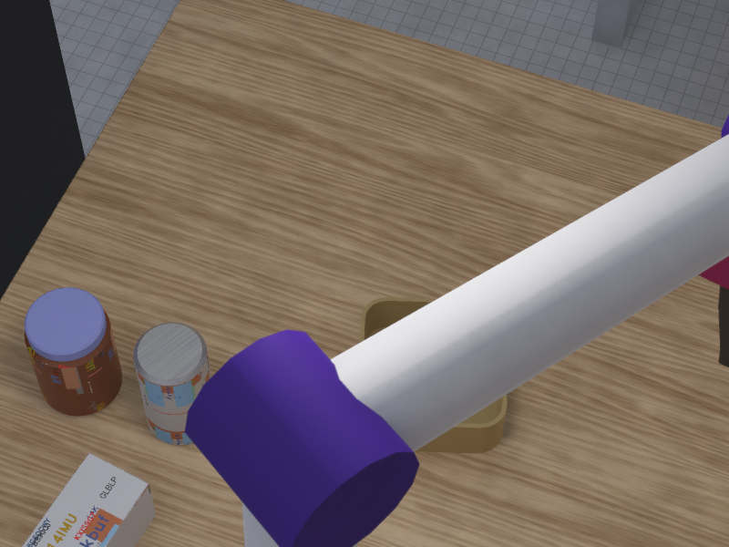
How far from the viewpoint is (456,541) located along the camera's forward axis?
150.4 cm

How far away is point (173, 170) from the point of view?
173.6 centimetres

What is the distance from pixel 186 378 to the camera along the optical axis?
1.460 metres

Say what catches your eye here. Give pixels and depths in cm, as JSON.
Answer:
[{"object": "jar", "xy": [73, 351], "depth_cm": 147.9}]

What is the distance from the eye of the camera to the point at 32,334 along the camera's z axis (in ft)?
4.883

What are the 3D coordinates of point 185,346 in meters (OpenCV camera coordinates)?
(-0.160, 0.066, 1.475)

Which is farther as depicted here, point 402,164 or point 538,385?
point 402,164

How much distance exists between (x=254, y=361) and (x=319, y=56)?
1028mm

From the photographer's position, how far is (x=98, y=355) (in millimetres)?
1501

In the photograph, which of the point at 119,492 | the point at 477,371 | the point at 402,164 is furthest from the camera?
the point at 402,164

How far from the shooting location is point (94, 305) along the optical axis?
1505 mm

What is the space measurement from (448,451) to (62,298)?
1.268ft

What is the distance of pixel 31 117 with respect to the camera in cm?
211.1

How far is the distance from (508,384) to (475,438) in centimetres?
63.7

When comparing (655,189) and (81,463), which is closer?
(655,189)

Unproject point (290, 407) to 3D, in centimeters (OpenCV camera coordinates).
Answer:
(-3.7, 6.6, 82.0)

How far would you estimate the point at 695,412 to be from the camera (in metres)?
1.578

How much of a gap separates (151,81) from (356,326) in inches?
15.20
